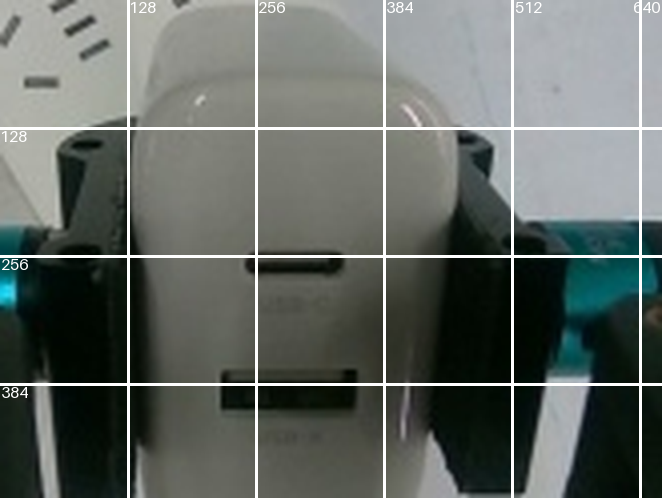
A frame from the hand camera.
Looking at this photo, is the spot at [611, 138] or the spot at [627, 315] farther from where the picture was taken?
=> the spot at [611, 138]
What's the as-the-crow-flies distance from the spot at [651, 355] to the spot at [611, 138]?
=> 19.9 centimetres
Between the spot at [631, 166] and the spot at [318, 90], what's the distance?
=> 19.8 centimetres
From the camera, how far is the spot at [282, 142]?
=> 8.5 centimetres
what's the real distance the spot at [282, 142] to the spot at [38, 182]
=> 12.0 centimetres
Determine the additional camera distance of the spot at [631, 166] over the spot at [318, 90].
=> 17.9 centimetres
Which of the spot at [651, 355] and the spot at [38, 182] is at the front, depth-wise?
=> the spot at [651, 355]
